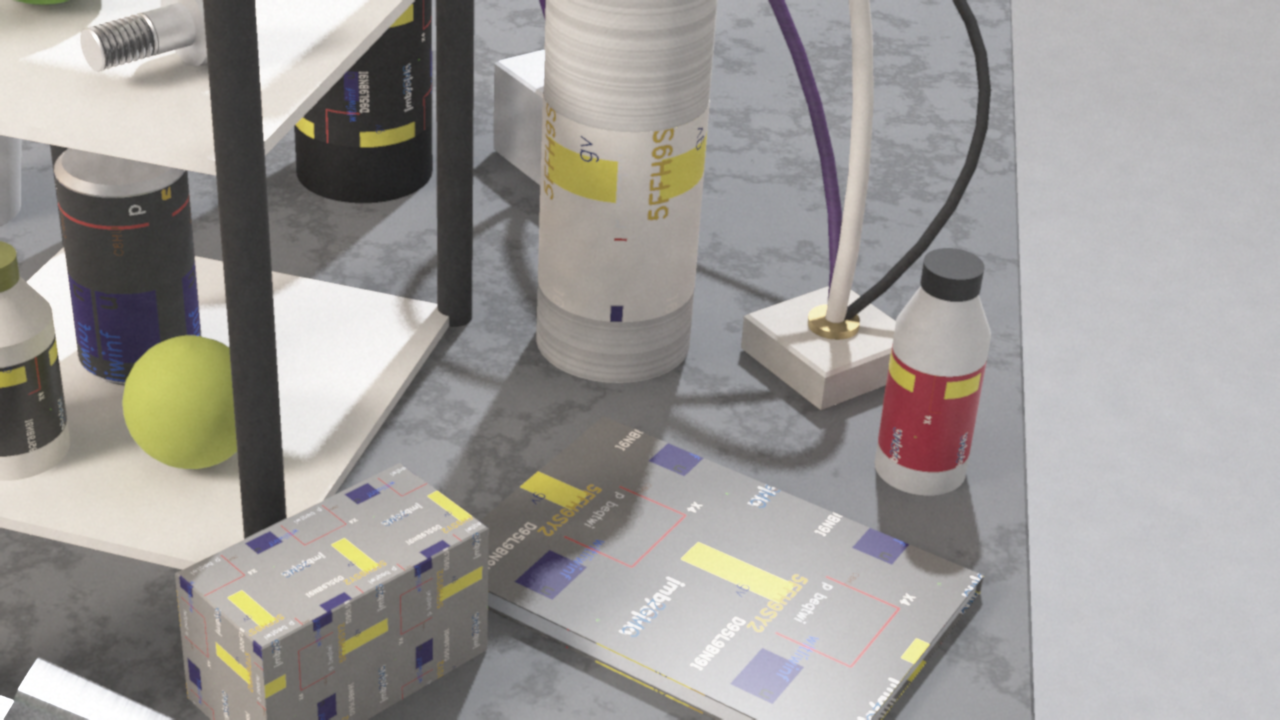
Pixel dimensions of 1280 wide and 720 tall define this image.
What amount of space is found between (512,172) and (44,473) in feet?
1.345

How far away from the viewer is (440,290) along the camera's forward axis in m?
1.108

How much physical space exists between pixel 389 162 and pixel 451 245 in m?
0.154

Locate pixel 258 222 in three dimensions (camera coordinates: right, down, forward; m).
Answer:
(-0.157, -0.057, 0.801)

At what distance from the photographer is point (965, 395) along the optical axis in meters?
0.978

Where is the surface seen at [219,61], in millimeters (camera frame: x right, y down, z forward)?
(-164, -116, 759)

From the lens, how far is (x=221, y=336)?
1.084 m

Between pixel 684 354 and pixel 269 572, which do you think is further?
pixel 684 354

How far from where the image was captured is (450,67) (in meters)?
1.027

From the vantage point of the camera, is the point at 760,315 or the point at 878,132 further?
the point at 878,132

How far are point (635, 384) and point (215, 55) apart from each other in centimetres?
38.3

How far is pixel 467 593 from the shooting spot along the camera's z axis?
2.832 feet

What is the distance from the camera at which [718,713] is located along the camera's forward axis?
33.99 inches

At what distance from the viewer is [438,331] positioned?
43.31 inches

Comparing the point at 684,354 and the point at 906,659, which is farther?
the point at 684,354

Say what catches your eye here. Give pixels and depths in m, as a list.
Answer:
- can [126, 258]: 0.992 m
- bottle [935, 377]: 0.968 m

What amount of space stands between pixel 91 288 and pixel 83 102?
19.2 centimetres

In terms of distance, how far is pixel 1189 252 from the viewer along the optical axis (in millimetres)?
3075
